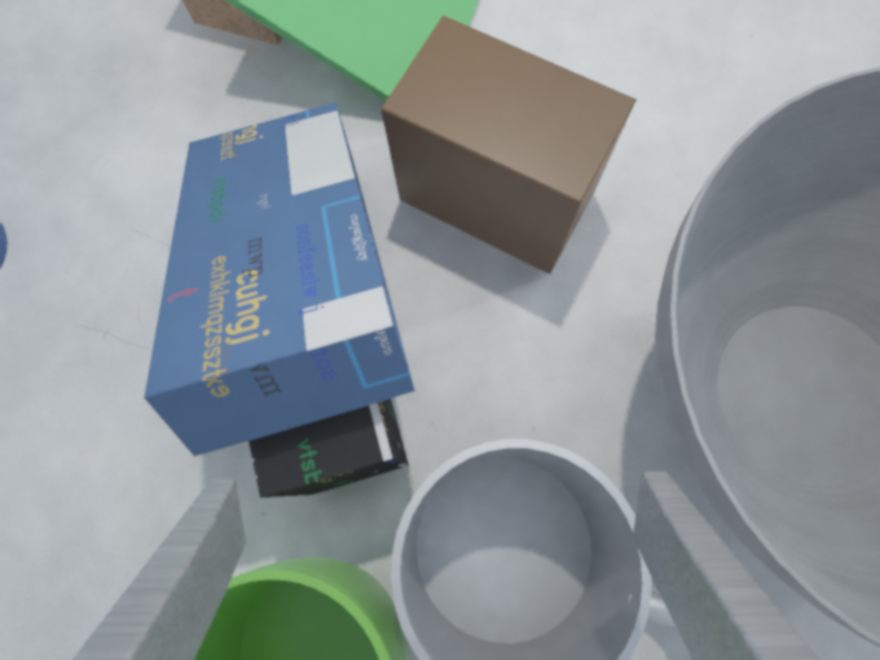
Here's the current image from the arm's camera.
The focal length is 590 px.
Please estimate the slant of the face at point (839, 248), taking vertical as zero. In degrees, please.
41
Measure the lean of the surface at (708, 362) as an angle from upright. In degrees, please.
46
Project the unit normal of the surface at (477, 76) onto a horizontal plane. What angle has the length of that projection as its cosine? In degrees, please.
90
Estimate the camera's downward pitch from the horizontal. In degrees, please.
75
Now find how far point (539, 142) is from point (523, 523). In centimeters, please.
17
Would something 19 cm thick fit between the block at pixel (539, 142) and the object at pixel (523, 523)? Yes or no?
no
